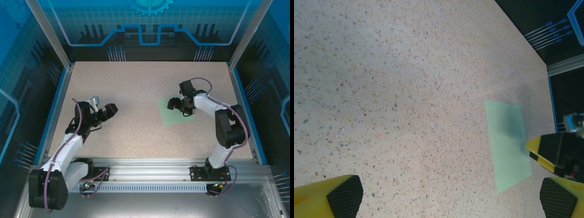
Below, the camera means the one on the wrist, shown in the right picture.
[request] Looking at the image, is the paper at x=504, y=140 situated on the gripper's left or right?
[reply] Right
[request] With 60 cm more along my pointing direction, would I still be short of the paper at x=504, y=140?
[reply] Nope
